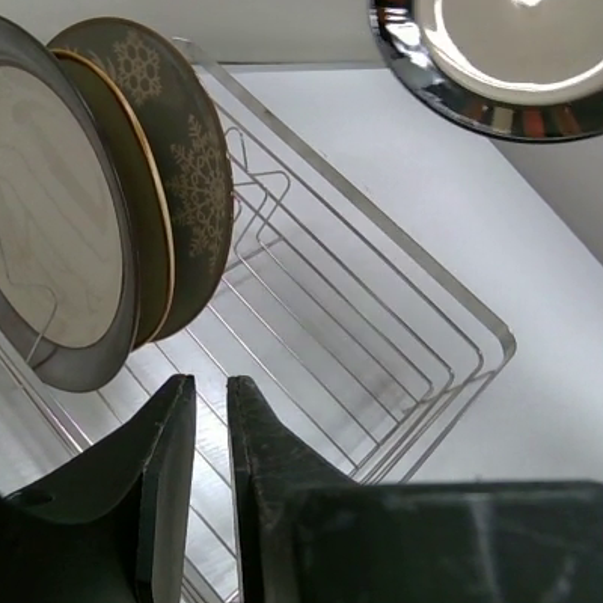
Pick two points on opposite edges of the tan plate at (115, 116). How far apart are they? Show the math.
Real span ≈ 14.5 cm
Opposite edges: (91, 62), (165, 320)
Span in pixels = sqrt((165 - 91)^2 + (320 - 62)^2) = 268 px
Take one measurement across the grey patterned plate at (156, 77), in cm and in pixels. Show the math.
Real span ≈ 17.3 cm
Opposite edges: (110, 18), (212, 295)
Span in pixels = sqrt((212 - 110)^2 + (295 - 18)^2) = 295 px
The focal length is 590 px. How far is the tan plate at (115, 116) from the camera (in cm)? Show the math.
Depth = focal length * real span / span in pixels = 590 * 14.5 / 268 = 31.9 cm
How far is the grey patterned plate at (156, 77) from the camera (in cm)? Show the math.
Depth = focal length * real span / span in pixels = 590 * 17.3 / 295 = 34.6 cm
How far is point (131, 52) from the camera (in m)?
0.337
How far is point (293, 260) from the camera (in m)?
0.573
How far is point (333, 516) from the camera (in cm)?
3.3
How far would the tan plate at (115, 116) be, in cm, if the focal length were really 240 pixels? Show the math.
Depth = focal length * real span / span in pixels = 240 * 14.5 / 268 = 13.0 cm
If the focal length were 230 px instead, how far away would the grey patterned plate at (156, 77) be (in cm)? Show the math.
Depth = focal length * real span / span in pixels = 230 * 17.3 / 295 = 13.5 cm
